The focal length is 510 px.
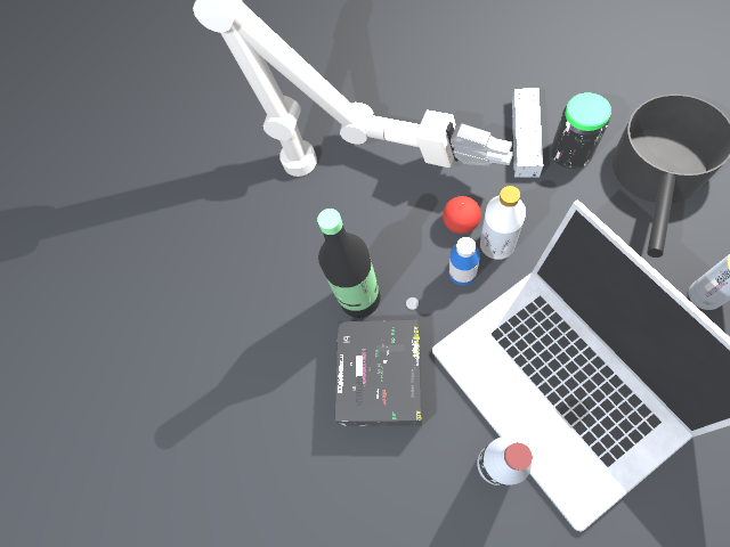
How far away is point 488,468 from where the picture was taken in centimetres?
67.4

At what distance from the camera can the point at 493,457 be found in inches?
26.01

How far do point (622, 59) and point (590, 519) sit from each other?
0.891 metres

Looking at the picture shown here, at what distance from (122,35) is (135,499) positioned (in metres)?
1.090

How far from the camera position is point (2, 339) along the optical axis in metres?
0.999

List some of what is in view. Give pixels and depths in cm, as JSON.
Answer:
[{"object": "bottle", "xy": [347, 267], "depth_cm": 74.0}, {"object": "jar", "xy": [581, 130], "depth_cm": 88.8}, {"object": "box", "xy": [378, 373], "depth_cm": 82.5}]

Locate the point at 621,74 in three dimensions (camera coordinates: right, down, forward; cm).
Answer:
(52.7, -41.0, 105.9)

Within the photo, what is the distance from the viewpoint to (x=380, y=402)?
80.6 centimetres

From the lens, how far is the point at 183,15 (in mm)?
1292

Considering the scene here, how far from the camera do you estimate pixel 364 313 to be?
2.986 feet

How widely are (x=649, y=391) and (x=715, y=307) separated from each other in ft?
0.602

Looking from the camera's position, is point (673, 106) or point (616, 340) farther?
point (673, 106)

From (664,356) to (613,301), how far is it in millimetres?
101

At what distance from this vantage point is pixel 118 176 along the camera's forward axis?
1119mm

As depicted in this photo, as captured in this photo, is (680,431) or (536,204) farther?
(536,204)

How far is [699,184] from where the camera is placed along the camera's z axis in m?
0.886

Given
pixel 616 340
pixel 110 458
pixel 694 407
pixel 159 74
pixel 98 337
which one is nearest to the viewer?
pixel 694 407

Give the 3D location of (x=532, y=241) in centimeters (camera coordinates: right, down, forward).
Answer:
(30.6, -6.0, 94.1)
